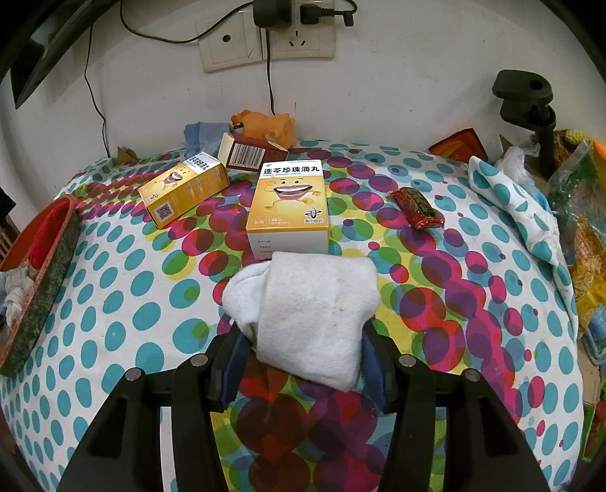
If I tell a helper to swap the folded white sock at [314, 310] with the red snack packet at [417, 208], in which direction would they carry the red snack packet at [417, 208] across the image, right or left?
left
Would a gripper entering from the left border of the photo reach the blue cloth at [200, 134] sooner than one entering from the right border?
yes
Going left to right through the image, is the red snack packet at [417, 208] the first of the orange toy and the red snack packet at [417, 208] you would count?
no
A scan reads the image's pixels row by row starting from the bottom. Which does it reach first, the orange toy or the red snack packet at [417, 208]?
the red snack packet
